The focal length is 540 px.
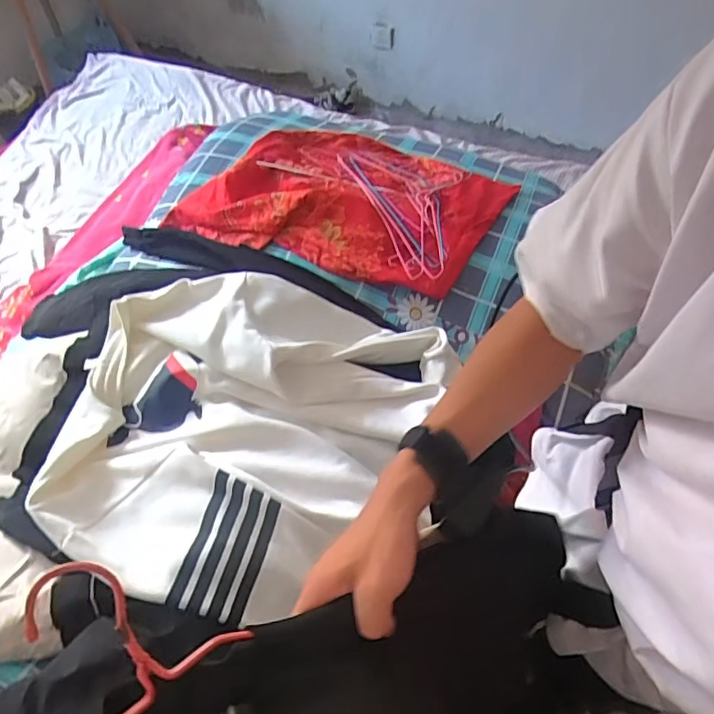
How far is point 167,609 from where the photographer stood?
0.655 metres

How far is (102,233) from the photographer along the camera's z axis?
141.8 cm

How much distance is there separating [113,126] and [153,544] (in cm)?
148.2

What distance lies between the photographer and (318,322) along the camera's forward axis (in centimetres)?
92.0

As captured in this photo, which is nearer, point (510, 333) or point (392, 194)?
point (510, 333)

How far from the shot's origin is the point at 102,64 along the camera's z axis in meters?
1.804

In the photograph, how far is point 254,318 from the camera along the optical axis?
0.855m

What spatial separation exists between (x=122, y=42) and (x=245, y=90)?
0.878m

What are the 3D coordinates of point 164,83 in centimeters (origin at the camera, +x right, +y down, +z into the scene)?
(-61.8, -88.0, 173.7)

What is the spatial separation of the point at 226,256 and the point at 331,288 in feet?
0.698

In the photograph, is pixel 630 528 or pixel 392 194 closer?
pixel 630 528

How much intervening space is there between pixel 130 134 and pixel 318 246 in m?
1.000

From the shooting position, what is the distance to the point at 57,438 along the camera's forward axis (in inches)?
32.04

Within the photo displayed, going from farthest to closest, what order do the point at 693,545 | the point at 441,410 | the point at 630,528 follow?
the point at 441,410 > the point at 630,528 > the point at 693,545

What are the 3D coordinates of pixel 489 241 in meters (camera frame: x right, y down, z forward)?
(0.276, -0.240, 1.124)

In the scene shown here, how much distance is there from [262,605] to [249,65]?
2428 mm

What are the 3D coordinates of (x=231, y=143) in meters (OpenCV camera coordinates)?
(-0.297, -0.504, 1.274)

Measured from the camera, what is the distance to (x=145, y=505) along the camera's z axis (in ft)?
2.379

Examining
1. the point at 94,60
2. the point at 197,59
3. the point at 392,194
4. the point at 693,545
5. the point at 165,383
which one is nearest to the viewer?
the point at 693,545

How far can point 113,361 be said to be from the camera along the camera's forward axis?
2.742 feet

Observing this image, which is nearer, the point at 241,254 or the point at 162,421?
the point at 162,421

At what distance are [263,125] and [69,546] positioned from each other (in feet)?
3.460

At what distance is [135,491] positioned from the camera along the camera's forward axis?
741mm
